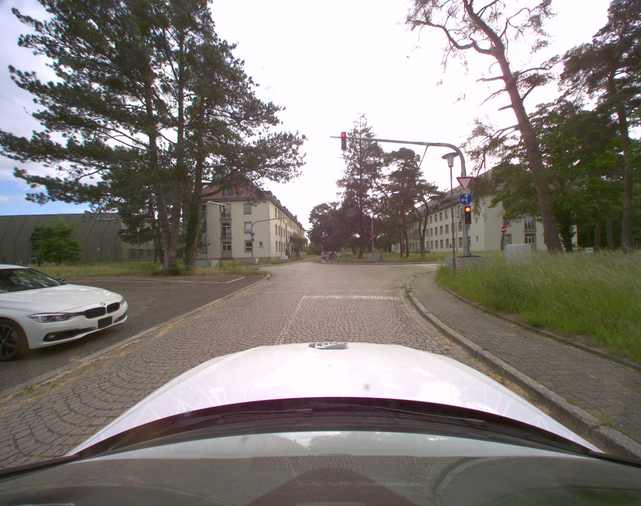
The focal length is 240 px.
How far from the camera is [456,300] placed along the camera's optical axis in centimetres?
684

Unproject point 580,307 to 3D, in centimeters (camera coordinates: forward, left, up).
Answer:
(409, -435, -94)

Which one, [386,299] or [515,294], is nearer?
[515,294]

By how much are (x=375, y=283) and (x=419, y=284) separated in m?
2.14

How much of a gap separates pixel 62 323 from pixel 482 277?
9.27 m

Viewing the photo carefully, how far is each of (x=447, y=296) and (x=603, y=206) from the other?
23.3 metres

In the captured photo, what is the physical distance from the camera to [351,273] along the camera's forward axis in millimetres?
17353

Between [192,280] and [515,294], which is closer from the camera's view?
[515,294]

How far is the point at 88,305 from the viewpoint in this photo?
4327 millimetres

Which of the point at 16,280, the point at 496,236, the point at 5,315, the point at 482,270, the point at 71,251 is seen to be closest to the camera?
the point at 5,315

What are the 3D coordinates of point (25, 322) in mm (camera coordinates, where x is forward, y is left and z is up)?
(3699, 4625, -1082)

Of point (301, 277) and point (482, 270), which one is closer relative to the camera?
point (482, 270)

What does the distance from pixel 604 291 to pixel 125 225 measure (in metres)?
53.2

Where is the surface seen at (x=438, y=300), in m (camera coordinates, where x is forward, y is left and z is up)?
(6.92, -3.27, -1.41)

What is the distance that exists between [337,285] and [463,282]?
508 cm

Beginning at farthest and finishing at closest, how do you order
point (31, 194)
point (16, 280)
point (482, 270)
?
point (31, 194), point (482, 270), point (16, 280)

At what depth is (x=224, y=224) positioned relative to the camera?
4744 centimetres

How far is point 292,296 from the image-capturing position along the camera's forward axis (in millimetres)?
8624

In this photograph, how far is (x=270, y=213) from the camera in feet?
149

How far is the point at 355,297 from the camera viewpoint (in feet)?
26.7

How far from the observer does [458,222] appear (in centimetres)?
5375

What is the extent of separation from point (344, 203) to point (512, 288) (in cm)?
3372

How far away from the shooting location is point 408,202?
102ft
